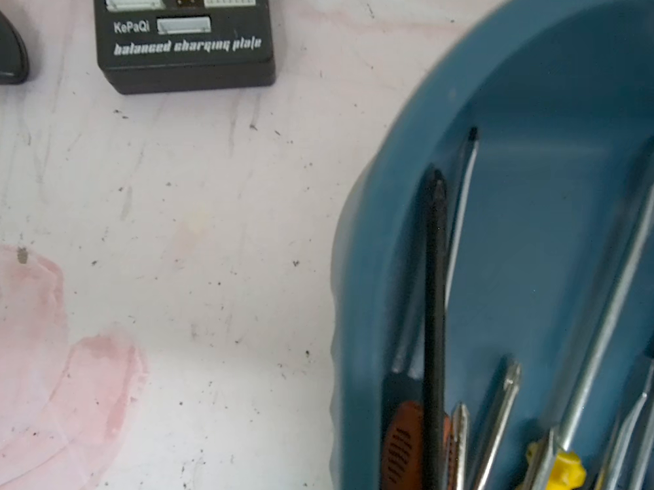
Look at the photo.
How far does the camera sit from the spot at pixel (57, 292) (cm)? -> Roughly 18.5 cm from the viewpoint.
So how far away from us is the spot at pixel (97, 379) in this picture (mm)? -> It's roughly 179 mm from the lens.
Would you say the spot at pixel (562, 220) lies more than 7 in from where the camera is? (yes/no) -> No.
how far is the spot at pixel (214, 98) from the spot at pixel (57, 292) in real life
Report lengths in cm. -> I get 10.0 cm.
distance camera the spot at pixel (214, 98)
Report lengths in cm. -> The spot at pixel (214, 98) sits about 20.5 cm away.
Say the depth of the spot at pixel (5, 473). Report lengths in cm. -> Close to 17.1 cm.
